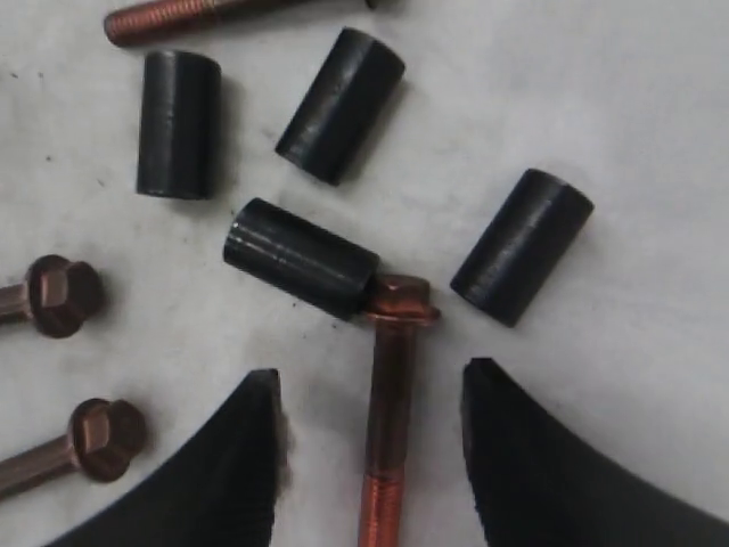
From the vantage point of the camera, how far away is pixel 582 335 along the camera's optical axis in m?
0.134

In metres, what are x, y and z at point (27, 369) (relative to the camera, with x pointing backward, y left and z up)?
(-0.141, 0.086, -0.030)

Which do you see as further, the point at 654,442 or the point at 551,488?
the point at 654,442

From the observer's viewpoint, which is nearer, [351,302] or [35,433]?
[351,302]

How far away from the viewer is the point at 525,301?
12.3cm

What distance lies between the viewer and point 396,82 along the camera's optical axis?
12.9cm

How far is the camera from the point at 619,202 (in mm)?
133

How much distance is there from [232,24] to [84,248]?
2.62 inches

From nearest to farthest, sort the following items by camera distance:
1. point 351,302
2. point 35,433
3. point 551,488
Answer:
1. point 551,488
2. point 351,302
3. point 35,433

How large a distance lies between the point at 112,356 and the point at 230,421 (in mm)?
65

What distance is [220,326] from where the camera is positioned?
13.9 cm

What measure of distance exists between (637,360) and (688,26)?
0.080m

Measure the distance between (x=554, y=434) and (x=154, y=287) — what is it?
99 mm

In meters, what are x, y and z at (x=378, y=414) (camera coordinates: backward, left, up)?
(-0.128, -0.002, -0.038)

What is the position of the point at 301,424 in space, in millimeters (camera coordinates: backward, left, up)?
(-138, 17, -43)

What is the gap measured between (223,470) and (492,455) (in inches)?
1.82

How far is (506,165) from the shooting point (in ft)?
0.441

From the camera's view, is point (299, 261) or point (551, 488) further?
point (299, 261)

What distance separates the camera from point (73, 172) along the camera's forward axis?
140 mm

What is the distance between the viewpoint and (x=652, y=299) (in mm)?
133

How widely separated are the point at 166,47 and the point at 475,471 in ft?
0.393

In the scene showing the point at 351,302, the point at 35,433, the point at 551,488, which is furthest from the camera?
the point at 35,433

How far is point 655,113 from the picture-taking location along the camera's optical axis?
0.133 metres
